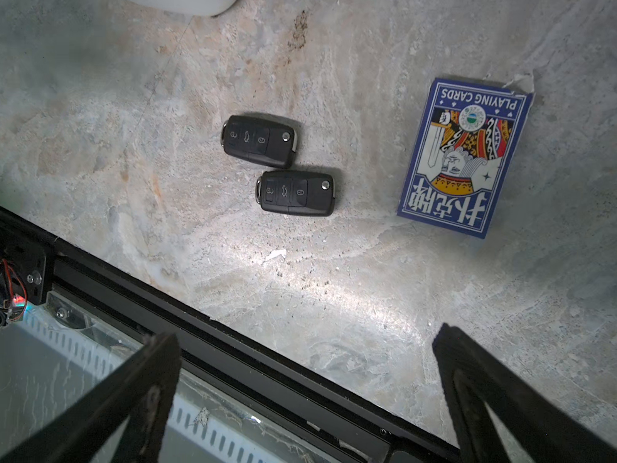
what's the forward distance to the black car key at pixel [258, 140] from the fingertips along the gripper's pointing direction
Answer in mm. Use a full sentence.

The axial distance from the jaws to the black car key at pixel [258, 140] is 169 millimetres.

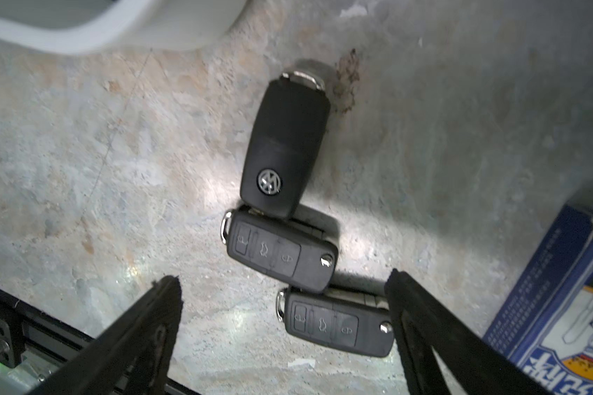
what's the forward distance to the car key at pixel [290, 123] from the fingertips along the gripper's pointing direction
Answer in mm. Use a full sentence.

The axial distance from the jaws to the car key at pixel [290, 123] is 52 millimetres.

